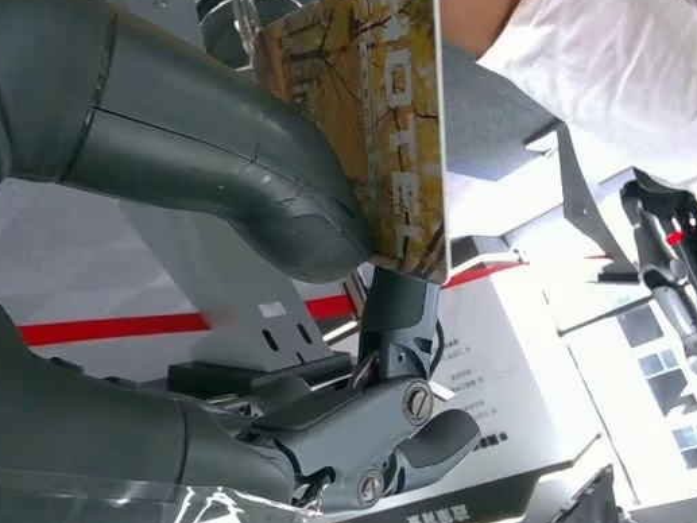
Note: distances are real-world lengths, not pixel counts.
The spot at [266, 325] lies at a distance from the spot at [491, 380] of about 16 ft.
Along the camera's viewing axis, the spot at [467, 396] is 19 ft out.
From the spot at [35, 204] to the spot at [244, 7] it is 4 ft.
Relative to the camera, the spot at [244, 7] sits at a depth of 5 ft.
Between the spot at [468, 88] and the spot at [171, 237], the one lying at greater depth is the spot at [468, 88].
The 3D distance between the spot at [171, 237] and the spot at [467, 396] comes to 16 ft.
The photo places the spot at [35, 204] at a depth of 7 ft.
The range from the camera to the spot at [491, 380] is 18 ft.
